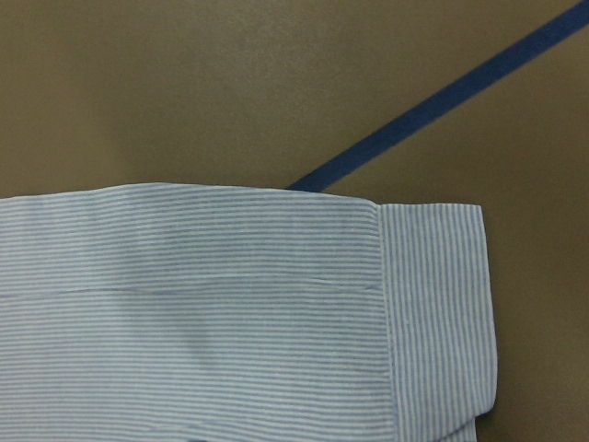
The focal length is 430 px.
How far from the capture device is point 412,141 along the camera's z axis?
188 millimetres

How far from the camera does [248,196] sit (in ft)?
0.64

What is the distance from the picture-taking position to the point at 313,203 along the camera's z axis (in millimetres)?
190

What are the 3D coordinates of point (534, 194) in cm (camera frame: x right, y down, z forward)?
(10.0, -1.0, 17.9)

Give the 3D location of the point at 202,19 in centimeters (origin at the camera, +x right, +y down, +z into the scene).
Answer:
(-4.5, -9.7, 20.7)

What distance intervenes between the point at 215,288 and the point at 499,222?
0.424 feet

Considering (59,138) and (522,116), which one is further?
(59,138)

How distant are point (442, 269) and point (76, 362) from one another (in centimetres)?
18.4

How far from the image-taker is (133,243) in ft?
0.69

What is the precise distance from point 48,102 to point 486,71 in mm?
215

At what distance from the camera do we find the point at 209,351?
0.655ft

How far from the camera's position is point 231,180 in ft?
0.66

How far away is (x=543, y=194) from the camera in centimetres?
17.8

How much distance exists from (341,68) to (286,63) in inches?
1.03

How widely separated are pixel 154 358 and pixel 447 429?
136 millimetres

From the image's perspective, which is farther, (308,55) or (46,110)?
(46,110)

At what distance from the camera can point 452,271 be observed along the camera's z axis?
0.593 ft

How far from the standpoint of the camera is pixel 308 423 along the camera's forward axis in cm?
18.4

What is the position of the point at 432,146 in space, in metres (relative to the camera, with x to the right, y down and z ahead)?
(0.060, -0.032, 0.187)

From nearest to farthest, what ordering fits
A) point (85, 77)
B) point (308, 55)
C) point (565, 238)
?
point (565, 238) < point (308, 55) < point (85, 77)

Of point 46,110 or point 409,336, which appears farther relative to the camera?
point 46,110

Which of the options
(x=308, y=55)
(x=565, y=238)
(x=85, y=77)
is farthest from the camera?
(x=85, y=77)

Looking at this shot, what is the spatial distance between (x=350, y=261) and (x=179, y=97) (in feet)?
0.38
